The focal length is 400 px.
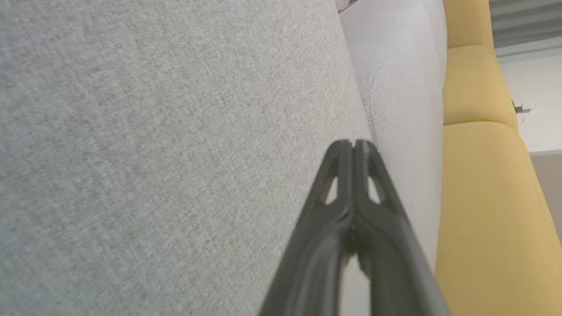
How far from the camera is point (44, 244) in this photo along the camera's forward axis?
0.128 metres

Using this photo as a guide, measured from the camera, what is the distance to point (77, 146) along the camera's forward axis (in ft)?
0.452

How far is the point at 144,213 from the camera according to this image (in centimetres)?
15.7

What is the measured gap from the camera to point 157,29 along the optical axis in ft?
0.549

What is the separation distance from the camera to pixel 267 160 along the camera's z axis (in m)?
0.223

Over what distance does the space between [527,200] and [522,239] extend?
195mm

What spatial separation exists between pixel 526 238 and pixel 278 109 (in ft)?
3.310

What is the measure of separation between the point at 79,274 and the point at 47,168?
0.034 meters

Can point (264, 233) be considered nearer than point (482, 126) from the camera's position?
Yes

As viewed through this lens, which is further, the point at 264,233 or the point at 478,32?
the point at 478,32

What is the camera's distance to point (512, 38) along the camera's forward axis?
10.457 ft

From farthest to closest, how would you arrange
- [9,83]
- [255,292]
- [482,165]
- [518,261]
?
[482,165] → [518,261] → [255,292] → [9,83]

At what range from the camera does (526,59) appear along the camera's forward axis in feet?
9.280

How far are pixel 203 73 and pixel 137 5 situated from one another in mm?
40

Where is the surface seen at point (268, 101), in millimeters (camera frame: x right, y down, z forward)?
(-7, -33, 230)

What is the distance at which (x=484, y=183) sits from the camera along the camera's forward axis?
1.214 meters

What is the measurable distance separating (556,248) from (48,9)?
119.2 cm

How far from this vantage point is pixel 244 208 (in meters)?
0.203

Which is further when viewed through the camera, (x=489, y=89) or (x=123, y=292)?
(x=489, y=89)

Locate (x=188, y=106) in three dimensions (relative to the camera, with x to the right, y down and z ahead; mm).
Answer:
(-39, -22, 179)

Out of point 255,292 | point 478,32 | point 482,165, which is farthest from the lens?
point 478,32

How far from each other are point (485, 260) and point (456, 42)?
80.13 inches

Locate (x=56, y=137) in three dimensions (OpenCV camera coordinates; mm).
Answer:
(-68, -7, 133)
